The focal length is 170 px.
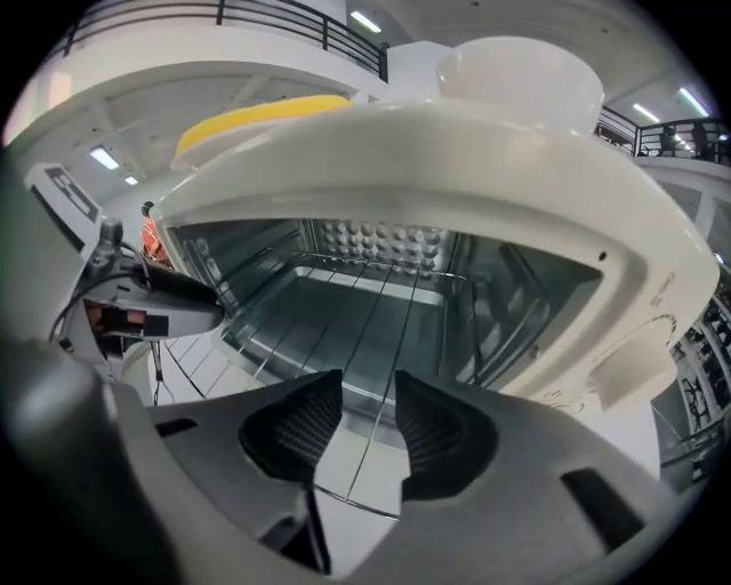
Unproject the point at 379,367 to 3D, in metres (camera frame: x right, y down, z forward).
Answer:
(0.015, 0.091, 0.185)

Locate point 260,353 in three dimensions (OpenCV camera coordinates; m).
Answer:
(-0.136, 0.085, 0.193)

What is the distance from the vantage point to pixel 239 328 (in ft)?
0.72

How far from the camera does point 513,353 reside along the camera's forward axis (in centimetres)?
6.9

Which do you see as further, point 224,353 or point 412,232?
point 412,232

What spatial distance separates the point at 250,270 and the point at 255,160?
0.859ft

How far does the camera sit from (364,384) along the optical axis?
6.69 inches

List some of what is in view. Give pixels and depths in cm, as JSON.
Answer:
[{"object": "grey baking tray", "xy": [344, 303], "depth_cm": 26.7}]

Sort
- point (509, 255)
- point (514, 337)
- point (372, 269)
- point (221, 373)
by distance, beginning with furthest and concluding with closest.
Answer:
point (372, 269)
point (221, 373)
point (509, 255)
point (514, 337)

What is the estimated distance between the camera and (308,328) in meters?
0.23

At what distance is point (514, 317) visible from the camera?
0.250ft

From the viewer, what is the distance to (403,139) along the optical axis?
0.089 feet

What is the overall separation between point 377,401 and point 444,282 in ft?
0.77

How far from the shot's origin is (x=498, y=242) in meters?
0.11

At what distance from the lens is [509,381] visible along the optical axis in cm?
6.5

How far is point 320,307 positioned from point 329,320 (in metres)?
0.03

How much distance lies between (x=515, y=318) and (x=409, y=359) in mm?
137

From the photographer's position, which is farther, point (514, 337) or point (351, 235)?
point (351, 235)
